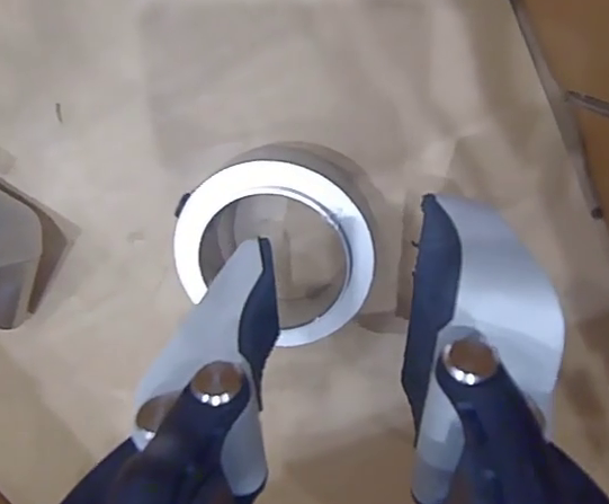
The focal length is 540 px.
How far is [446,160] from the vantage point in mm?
130

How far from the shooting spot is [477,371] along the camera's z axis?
0.077 metres

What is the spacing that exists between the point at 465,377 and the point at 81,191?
113mm

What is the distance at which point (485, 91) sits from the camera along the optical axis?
12.2 centimetres

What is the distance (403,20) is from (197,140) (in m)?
0.058

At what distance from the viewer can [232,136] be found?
0.135 metres

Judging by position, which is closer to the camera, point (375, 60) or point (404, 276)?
point (375, 60)

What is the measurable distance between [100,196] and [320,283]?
0.204 feet

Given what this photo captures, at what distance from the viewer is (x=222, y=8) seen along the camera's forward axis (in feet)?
0.405

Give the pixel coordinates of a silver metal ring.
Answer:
(281, 168)

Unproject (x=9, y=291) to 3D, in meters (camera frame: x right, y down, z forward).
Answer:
(-0.078, 0.011, 0.147)

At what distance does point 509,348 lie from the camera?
0.273 feet

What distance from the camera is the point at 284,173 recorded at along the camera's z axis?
0.407 ft

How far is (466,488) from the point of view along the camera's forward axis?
0.071 meters

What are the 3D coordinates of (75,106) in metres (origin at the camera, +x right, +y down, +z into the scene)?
(-0.058, -0.036, 0.138)

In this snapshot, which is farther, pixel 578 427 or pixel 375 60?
pixel 578 427

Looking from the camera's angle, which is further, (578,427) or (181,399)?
(578,427)

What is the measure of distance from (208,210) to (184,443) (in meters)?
0.064
